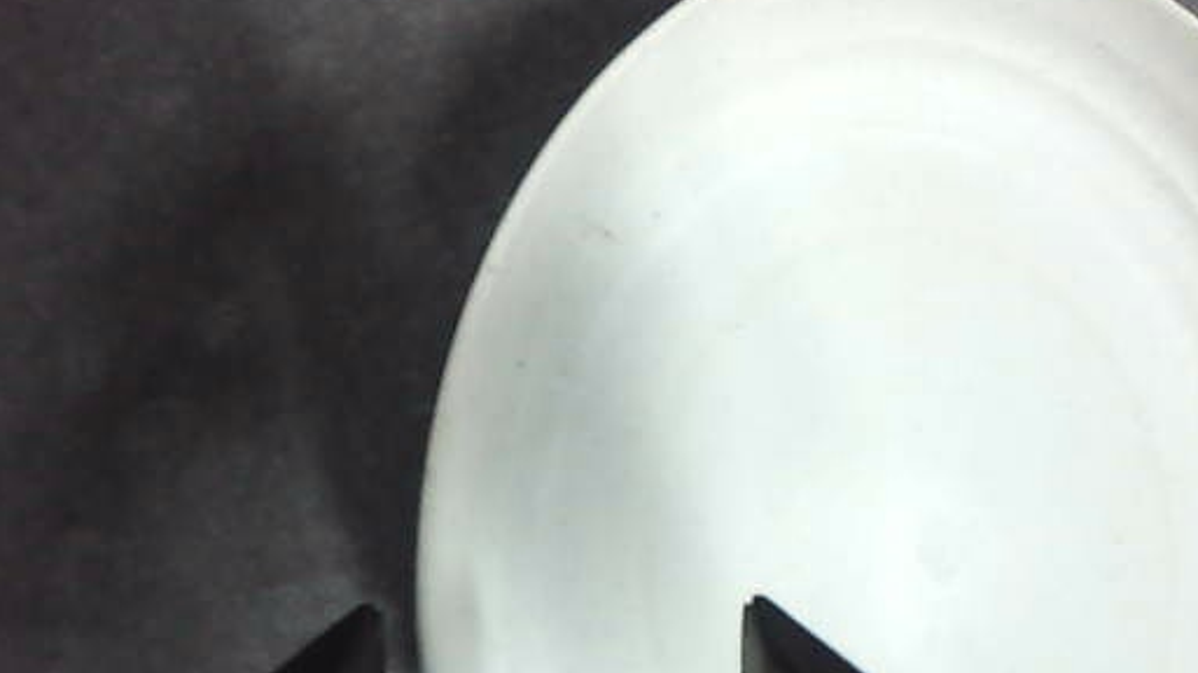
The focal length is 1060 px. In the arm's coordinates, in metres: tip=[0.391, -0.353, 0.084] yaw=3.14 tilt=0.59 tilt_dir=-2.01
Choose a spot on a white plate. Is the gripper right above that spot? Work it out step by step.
White plate: pixel (902, 421)
Going straight down, the gripper lands at: (505, 616)
Error right in the picture ≈ 0.076 m
Error up in the picture ≈ 0.033 m
Picture right, in the arm's axes = (cos(yaw), sin(yaw)) = (cos(3.14), sin(3.14)) = (-1.000, 0.002)
Picture up, in the arm's axes = (-sin(yaw), cos(yaw)) = (-0.002, -1.000)
Move = error right * picture right + error up * picture up = 0.076 * (-1.000, 0.002) + 0.033 * (-0.002, -1.000) = (-0.076, -0.033) m
Target = tip + move = (0.391, -0.353) + (-0.076, -0.033) = (0.315, -0.386) m
Distance to move = sqrt((-0.076)^2 + (-0.033)^2) = 0.083 m
Lined up (within 0.02 m)? 0.083 >= 0.02, so no
